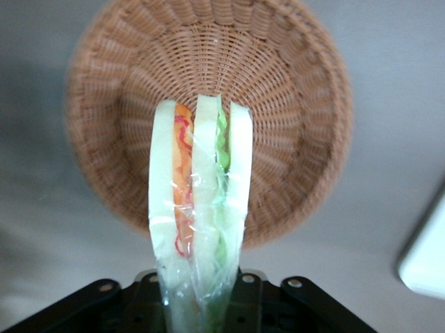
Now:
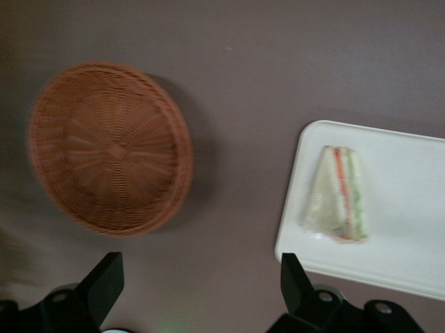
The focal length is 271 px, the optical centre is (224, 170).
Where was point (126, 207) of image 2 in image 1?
hidden
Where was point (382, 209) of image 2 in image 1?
out of view
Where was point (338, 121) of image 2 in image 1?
out of view
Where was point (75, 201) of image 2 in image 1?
[132, 196]
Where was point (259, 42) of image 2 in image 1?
out of view
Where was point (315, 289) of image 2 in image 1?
on the gripper
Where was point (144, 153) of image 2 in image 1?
hidden
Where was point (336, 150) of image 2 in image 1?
out of view
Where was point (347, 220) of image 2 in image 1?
out of view
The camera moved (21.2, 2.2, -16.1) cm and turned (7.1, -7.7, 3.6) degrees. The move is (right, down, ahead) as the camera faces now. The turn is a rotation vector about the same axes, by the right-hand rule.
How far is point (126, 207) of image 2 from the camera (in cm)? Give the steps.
Match in image 1: hidden, so can't triangulate
Depth ≈ 50.0 cm
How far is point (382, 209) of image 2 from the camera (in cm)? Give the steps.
Match in image 1: out of view, so can't triangulate
Depth ≈ 44.1 cm
